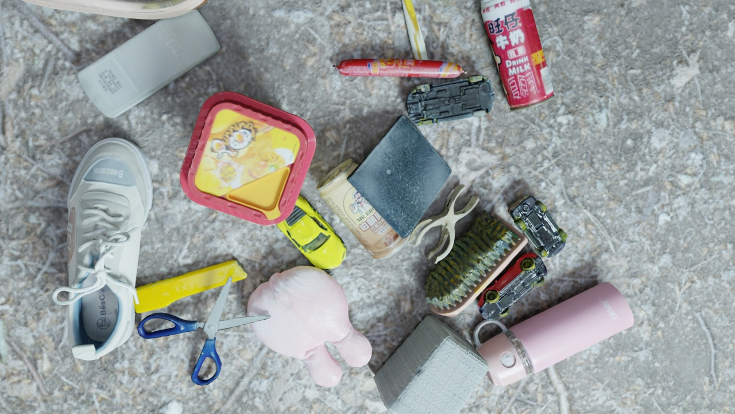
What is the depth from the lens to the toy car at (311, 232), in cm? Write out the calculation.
Edges: (291, 213), (339, 264)
Actual span across the line of sight: about 8.5 cm
Span in pixels = sqrt((339 - 291)^2 + (264 - 213)^2) = 70 px
Focal length: about 530 px
Distance = focal length * actual span / span in pixels = 530 * 8.5 / 70 = 64.4 cm
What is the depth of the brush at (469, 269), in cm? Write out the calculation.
Edges: (508, 223), (431, 309)
Actual span across the line of sight: about 14.6 cm
Span in pixels = sqrt((508 - 431)^2 + (309 - 223)^2) = 115 px
Distance = focal length * actual span / span in pixels = 530 * 14.6 / 115 = 67.3 cm
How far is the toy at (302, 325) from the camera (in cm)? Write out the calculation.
Edges: (271, 275), (341, 378)
Actual span across the line of sight: about 15.2 cm
Span in pixels = sqrt((341 - 271)^2 + (378 - 275)^2) = 125 px
Distance = focal length * actual span / span in pixels = 530 * 15.2 / 125 = 64.4 cm
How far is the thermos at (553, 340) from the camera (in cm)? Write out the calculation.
Edges: (481, 357), (630, 307)
Actual span across the line of sight: about 20.7 cm
Span in pixels = sqrt((630 - 481)^2 + (357 - 307)^2) = 157 px
Distance = focal length * actual span / span in pixels = 530 * 20.7 / 157 = 69.9 cm
